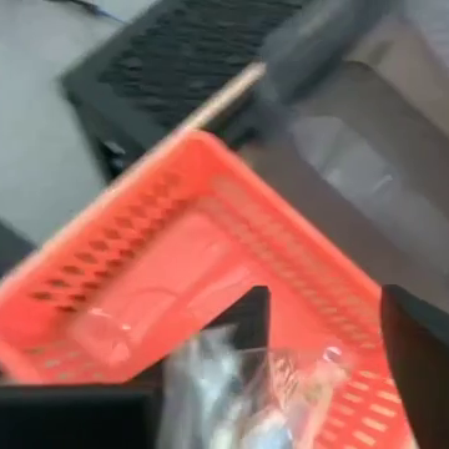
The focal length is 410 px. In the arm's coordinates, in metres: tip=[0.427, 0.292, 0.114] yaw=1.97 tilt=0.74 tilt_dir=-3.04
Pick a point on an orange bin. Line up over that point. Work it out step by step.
Orange bin: pixel (197, 236)
Going straight down, the gripper lands at: (252, 336)
Offset right in the image ≈ -0.031 m
Offset up in the image ≈ 0.049 m
Image right, in the arm's axes = (cos(yaw), sin(yaw)) = (cos(1.97), sin(1.97)) = (-0.389, 0.921)
Image up, in the arm's axes = (-sin(yaw), cos(yaw)) = (-0.921, -0.389)
Move = offset right × image right + offset up × image up = -0.031 × (-0.389, 0.921) + 0.049 × (-0.921, -0.389) = (-0.033, -0.048) m
New position = tip + move = (0.427, 0.292) + (-0.033, -0.048) = (0.394, 0.244) m
Distance to move = √((-0.033)² + (-0.048)²) = 0.058 m
Lined up to begin with (within 0.02 m)? 0.058 ≥ 0.02, so no
